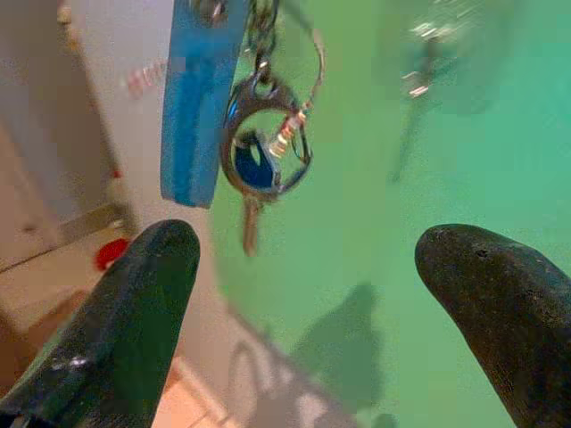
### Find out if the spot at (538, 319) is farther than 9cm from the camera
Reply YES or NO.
NO

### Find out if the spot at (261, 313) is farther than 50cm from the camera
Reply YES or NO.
NO

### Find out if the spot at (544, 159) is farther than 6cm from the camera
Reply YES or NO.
YES

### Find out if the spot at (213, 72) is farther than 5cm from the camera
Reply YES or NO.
YES

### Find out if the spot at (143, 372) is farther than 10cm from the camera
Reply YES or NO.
NO

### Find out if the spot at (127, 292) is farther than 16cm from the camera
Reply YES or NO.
NO

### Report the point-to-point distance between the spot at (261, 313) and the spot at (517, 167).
28.9cm

